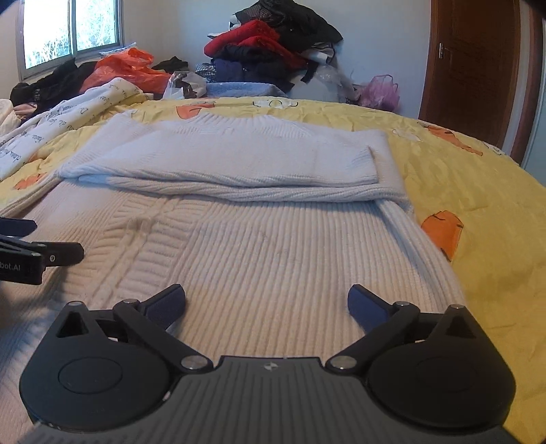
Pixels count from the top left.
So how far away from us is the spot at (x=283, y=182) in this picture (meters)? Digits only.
0.222
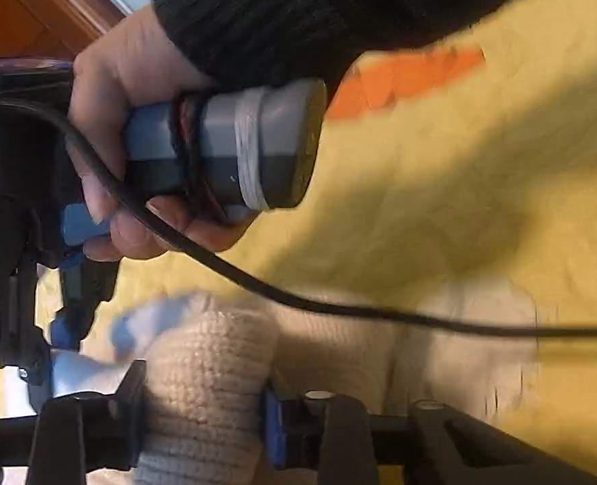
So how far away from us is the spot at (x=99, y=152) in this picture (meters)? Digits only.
0.156
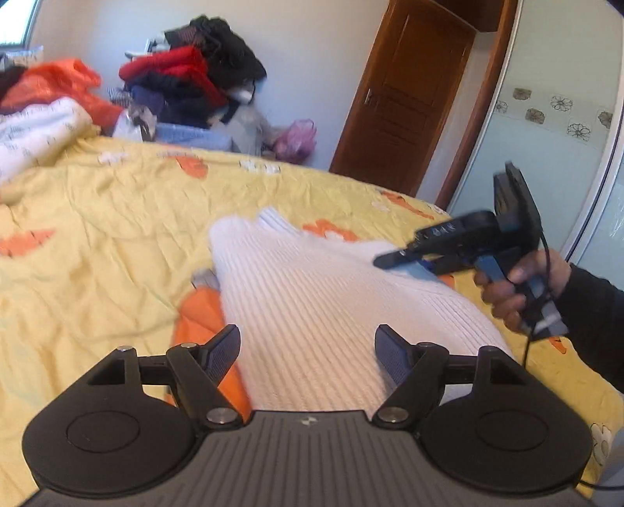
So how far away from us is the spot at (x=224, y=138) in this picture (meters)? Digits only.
0.798
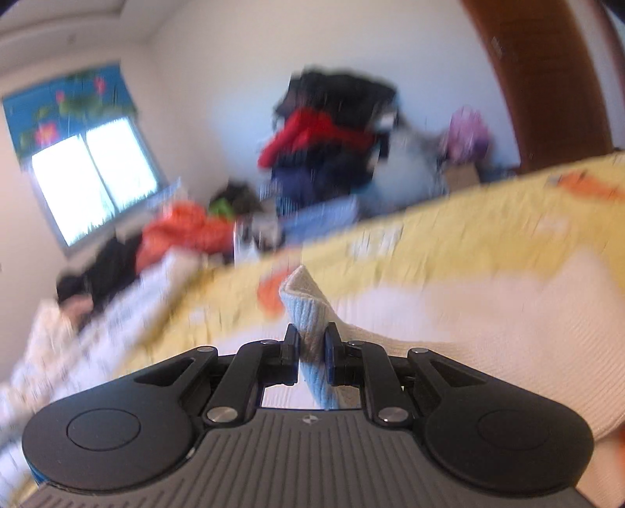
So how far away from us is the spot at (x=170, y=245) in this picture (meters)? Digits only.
0.862
